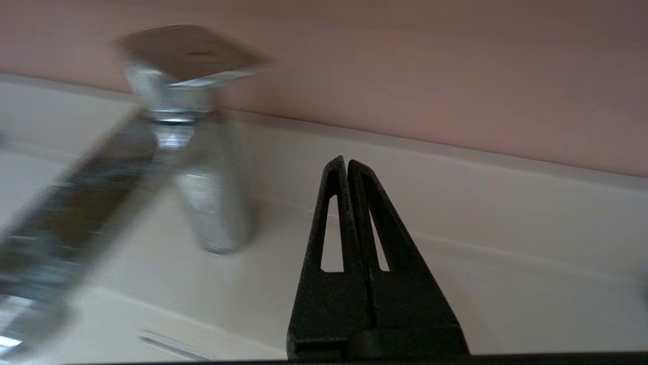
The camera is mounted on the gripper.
Please tell me the depth of the spot at pixel 600,298 as seen from the camera. I need it in centimetres. Format: JSON

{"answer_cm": 21.1}

Please tell me the depth of the chrome faucet seen at 202,151 as seen from the camera. I need it in centimetres. Format: JSON

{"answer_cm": 18.0}

Please tell me the depth of the spot at pixel 470,303 as seen from the camera. I need it in centimetres. Format: JSON

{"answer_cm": 21.0}

Please tell me the depth of the spot at pixel 3,323 as seen from the camera. I need it in centimetres. Format: JSON

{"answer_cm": 9.9}

Please tell me the depth of the spot at pixel 95,198 as seen from the camera. I need it in centimetres. Format: JSON

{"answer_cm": 12.6}

Please tell me the depth of the spot at pixel 521,281 as seen from the camera. I need it in centimetres. Format: JSON

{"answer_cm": 22.1}

How far away from the viewer does the spot at pixel 489,222 sit? I need it in centimetres. Format: JSON

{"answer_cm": 23.1}

Quick sanity check: the spot at pixel 564,229 more than 40 cm out from the camera? Format: JSON

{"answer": false}

